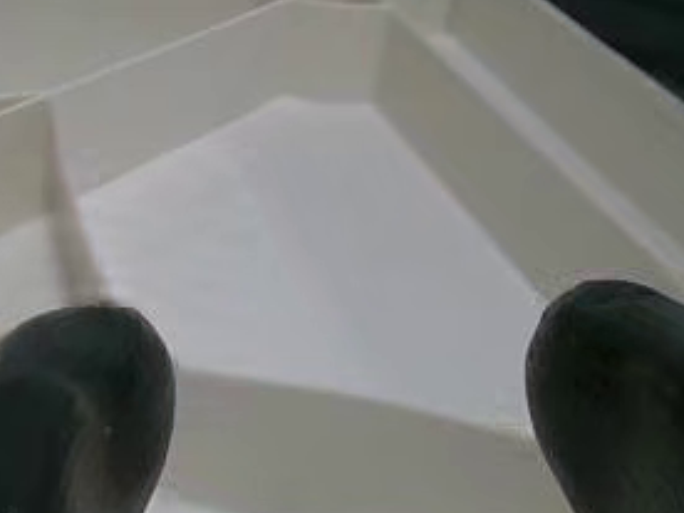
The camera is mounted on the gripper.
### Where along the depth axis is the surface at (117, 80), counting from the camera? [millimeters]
Approx. 239 mm.

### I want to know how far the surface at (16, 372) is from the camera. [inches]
Approx. 2.9 in.

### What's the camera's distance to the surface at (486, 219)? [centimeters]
Approx. 24.7 cm.

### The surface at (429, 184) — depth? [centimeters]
Approx. 26.2 cm.

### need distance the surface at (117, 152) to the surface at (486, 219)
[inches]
Approx. 3.5 in.

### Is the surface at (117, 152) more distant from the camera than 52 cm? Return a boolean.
False

